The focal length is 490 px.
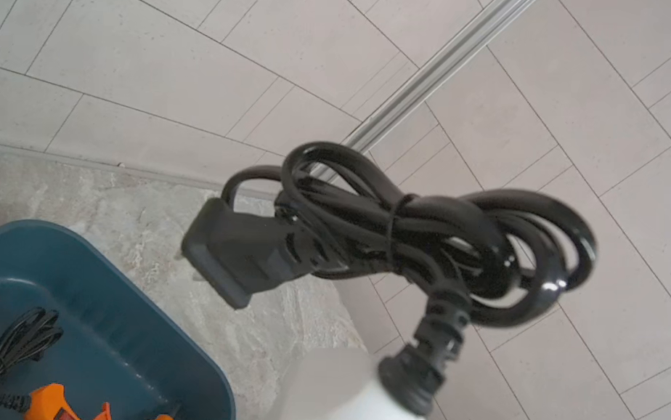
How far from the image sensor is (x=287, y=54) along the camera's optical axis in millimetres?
635

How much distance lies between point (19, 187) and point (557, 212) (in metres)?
0.534

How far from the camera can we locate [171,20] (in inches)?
20.38

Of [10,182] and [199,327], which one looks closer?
[10,182]

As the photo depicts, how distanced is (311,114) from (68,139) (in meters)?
0.331

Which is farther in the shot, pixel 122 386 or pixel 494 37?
pixel 494 37

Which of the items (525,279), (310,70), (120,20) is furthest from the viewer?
(310,70)

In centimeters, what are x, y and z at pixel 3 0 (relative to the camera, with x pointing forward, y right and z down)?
(42.5, -27.1, -16.1)

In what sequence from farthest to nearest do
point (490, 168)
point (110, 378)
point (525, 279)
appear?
point (490, 168), point (110, 378), point (525, 279)

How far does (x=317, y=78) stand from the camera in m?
0.703

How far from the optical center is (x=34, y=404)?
0.367 meters

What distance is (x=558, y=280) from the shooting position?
90 mm

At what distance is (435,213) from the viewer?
97 millimetres

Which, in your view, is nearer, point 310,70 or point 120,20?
point 120,20

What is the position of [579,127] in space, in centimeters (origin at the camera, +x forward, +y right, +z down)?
(70.3, 36.3, -11.3)

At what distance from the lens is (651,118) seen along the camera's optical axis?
657 mm

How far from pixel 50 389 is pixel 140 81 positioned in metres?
0.318

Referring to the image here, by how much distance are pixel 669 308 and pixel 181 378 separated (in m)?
0.622

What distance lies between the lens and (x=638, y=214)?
658mm

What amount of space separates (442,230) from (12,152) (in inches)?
21.33

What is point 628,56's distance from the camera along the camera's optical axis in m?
0.676

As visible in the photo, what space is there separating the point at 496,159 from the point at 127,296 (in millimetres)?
561

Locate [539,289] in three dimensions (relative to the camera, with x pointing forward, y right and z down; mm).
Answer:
(89, 39, 14)
